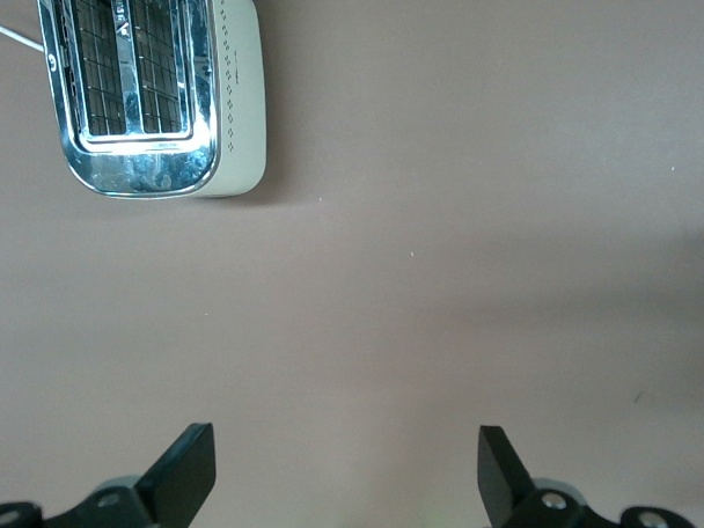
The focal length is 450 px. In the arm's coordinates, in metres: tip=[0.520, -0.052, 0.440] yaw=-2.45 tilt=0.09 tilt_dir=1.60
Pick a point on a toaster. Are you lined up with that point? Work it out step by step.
Toaster: at (158, 83)
Going straight down, the gripper lands at: (384, 278)
Error right in the image ~ -0.215 m
Error up in the image ~ 0.217 m
Image right, in the arm's axes = (cos(yaw), sin(yaw)) = (cos(-2.45), sin(-2.45)) = (-0.770, -0.638)
Image up, in the arm's axes = (-sin(yaw), cos(yaw)) = (0.638, -0.770)
Move = error right * image right + error up * image up = -0.215 * (-0.770, -0.638) + 0.217 * (0.638, -0.770) = (0.304, -0.030) m
Target = tip + move = (0.520, -0.052) + (0.304, -0.030) = (0.824, -0.082) m
Distance to move = sqrt(0.304**2 + (-0.030)**2) = 0.305 m
Lined up (within 0.02 m)? 0.305 >= 0.02, so no
